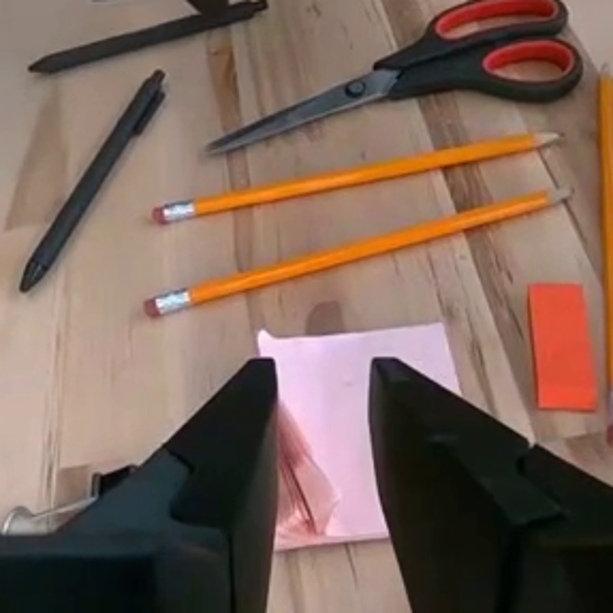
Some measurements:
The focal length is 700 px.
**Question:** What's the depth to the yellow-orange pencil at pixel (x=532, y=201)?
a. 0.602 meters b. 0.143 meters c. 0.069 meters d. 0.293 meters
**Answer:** d

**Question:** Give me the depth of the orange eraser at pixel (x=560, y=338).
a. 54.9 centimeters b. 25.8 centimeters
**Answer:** b

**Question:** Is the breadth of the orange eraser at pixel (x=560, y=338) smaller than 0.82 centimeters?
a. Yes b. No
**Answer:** b

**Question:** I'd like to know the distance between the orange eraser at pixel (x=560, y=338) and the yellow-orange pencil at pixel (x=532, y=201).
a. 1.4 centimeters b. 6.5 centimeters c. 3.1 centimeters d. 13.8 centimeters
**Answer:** b

